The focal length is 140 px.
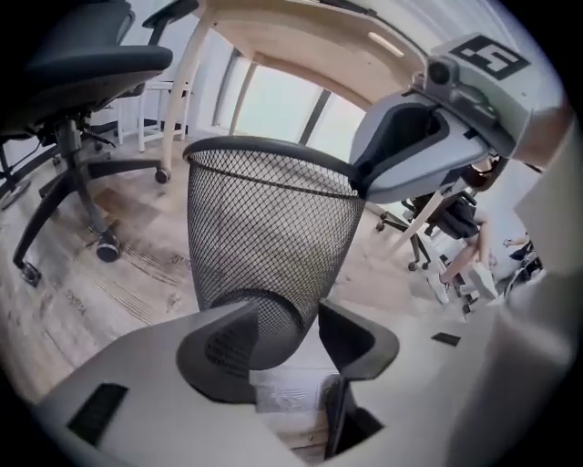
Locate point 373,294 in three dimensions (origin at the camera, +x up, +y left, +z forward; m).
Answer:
(-0.249, -0.352, 0.494)

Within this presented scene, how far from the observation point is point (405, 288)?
23.89 inches

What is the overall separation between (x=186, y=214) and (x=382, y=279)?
0.877m

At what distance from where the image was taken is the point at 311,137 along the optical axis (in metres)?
1.174

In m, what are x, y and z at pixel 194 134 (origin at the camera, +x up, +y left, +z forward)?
(0.899, 0.845, 0.933)

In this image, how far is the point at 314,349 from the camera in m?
0.285

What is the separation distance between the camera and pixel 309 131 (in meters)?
1.131

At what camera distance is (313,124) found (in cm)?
108.5

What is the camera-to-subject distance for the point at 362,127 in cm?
8.5

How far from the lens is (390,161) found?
66 millimetres

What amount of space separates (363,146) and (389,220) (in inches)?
45.19

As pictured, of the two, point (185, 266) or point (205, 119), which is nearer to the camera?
point (185, 266)

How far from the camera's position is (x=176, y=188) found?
1.543ft

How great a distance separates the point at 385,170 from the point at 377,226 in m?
1.095

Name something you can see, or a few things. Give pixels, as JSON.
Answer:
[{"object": "desk", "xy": [310, 41]}]

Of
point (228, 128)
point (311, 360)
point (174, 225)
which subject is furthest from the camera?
point (228, 128)

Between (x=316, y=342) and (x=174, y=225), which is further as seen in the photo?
(x=174, y=225)

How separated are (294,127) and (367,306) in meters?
1.500
